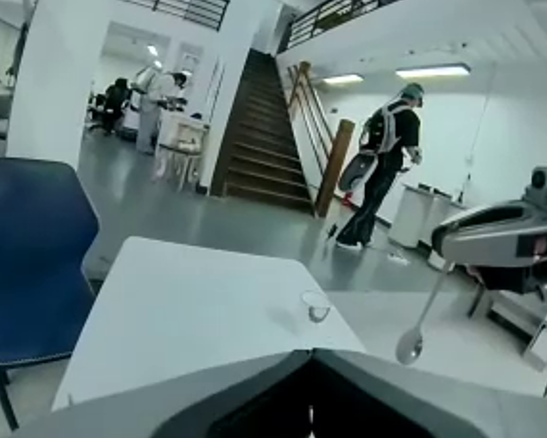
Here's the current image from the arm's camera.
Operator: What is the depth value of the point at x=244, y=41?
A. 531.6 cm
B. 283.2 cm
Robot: B.
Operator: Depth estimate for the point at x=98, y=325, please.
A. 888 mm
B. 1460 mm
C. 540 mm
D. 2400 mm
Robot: C.
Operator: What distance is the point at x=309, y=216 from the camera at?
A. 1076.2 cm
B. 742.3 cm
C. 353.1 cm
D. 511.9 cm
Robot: C.
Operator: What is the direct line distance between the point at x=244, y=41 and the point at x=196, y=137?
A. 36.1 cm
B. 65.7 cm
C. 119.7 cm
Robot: C.
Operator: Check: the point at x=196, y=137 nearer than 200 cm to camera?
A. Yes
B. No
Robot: B.
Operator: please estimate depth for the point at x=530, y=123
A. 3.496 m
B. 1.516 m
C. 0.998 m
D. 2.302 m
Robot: D.
